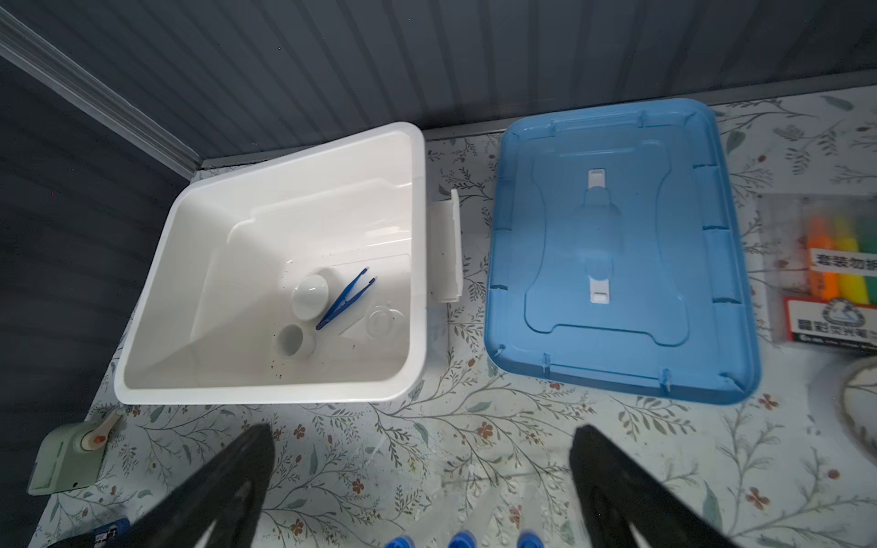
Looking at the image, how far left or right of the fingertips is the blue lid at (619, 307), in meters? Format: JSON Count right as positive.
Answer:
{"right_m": 0.216}
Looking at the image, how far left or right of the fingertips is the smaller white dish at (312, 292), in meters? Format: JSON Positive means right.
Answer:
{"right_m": -0.156}
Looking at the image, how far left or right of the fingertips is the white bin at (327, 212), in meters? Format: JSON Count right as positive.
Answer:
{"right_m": -0.120}
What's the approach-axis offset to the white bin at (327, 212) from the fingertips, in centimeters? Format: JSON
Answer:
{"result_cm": 33.0}
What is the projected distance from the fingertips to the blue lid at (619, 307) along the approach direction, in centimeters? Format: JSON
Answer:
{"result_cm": 21.3}
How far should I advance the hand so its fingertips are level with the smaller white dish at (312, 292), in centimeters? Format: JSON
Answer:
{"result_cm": 32.7}
